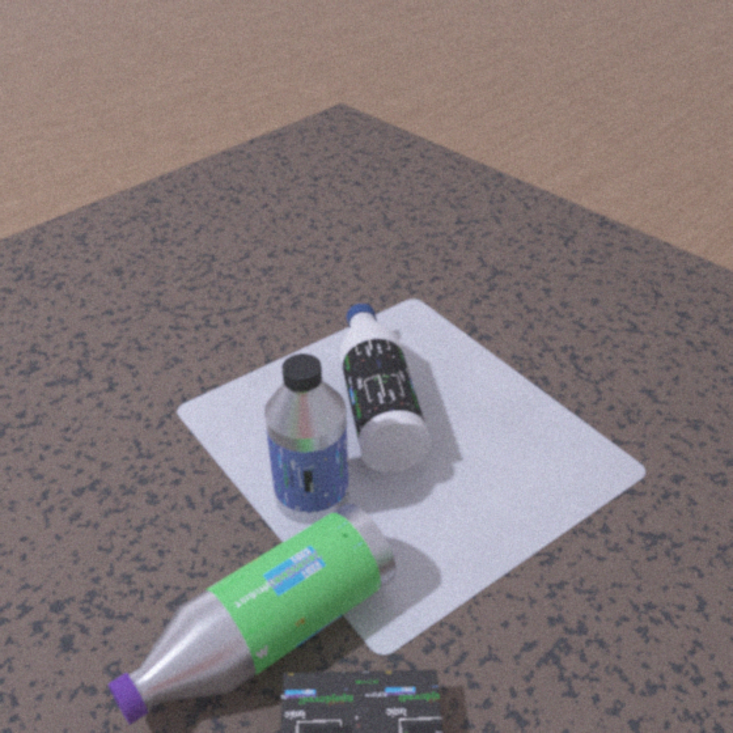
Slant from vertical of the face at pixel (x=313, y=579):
58 deg
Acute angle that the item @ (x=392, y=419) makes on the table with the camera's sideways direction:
81 deg
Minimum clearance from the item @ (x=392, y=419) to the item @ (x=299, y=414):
1.5cm
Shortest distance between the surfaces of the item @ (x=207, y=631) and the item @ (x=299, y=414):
2.6cm
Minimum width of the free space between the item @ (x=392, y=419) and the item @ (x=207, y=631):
7.2cm
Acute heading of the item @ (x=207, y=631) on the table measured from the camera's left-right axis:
38 deg
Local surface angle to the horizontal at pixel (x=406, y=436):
90 deg
